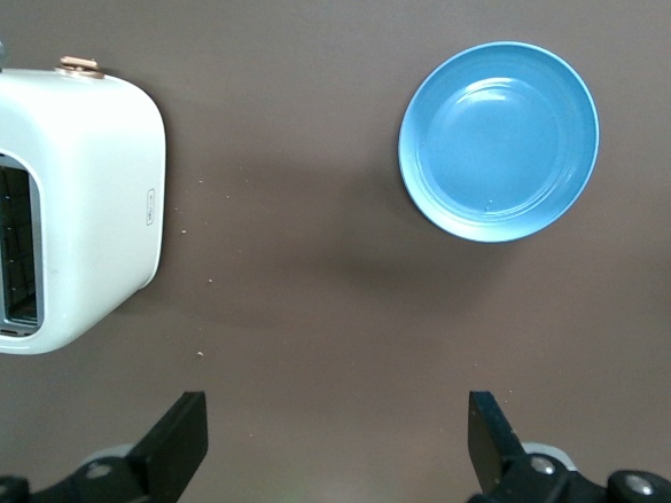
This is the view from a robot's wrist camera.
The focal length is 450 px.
On which side of the white toaster, left or right as the camera sees it, should a brace go so it doesn't tip when the gripper pulls it sideways?
[A] right
[B] left
[A]

Would taping a card over the right half of the image leave the white toaster mostly uncovered?
[A] yes
[B] no
[A]

Suppose the planner flips the frame vertically. Which side, left or right, holds the blue plate at (499, 133)?
[A] right
[B] left
[A]

